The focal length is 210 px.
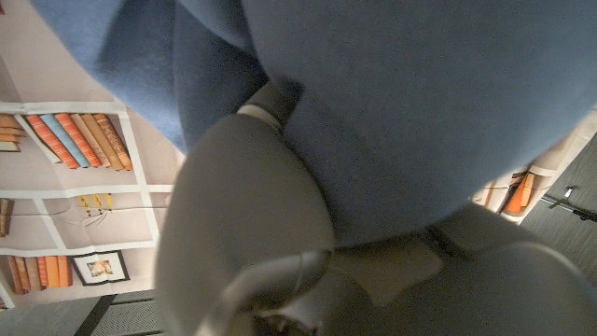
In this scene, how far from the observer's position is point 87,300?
1293 millimetres

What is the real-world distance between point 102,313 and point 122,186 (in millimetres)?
1382

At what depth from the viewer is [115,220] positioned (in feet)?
1.581

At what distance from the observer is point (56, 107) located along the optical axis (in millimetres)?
383

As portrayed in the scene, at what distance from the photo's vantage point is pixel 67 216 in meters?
0.459

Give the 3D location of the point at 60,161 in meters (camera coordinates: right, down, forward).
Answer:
(-0.467, -0.025, 0.414)

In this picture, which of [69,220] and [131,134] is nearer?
[131,134]

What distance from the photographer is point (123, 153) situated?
43.1 cm

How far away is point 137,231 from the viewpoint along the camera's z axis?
0.501 meters

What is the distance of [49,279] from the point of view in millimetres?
517

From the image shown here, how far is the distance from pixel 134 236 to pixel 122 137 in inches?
8.97

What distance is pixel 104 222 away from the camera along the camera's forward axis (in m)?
0.479

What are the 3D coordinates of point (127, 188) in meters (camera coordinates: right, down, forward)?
(-0.370, 0.027, 0.459)

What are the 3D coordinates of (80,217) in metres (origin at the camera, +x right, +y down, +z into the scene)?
(-0.480, 0.089, 0.466)

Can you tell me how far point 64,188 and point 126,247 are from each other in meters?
0.174

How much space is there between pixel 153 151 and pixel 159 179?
5.9 cm

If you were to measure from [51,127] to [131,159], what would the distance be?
0.133 meters

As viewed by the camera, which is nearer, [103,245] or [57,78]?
[57,78]

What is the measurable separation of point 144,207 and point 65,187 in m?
0.146

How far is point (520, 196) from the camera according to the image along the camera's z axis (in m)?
0.586
